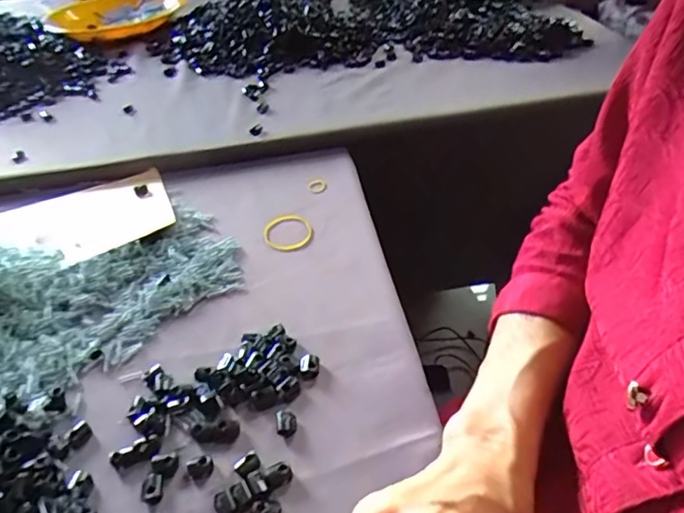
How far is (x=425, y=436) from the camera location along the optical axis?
0.336 meters

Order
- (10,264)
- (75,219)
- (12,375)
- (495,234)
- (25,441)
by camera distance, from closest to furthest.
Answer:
(25,441)
(12,375)
(10,264)
(75,219)
(495,234)

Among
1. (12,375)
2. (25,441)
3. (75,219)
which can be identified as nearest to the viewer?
(25,441)

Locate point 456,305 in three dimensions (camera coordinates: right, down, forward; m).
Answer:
(0.227, 0.098, 1.081)

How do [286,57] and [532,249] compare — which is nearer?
[532,249]

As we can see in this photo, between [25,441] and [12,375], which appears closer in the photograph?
[25,441]

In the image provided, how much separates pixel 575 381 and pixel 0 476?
33.0cm

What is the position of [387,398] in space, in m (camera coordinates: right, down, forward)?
(0.031, 0.095, 0.364)

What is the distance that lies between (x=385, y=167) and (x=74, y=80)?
49.4cm

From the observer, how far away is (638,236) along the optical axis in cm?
27.0

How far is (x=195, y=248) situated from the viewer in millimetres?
492

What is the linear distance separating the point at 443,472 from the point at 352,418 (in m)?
0.104

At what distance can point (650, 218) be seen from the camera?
265mm

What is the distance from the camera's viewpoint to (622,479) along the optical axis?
0.784 feet

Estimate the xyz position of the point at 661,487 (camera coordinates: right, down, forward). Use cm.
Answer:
(13.3, 9.6, 22.8)

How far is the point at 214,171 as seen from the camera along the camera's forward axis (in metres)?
0.612

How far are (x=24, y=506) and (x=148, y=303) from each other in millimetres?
168

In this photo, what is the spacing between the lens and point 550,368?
0.302 m

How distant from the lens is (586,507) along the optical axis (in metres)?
0.251

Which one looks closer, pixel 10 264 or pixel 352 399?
pixel 352 399

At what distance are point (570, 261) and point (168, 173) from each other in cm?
43.3

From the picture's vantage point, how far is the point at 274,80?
75.9cm

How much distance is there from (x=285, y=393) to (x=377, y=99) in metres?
0.445
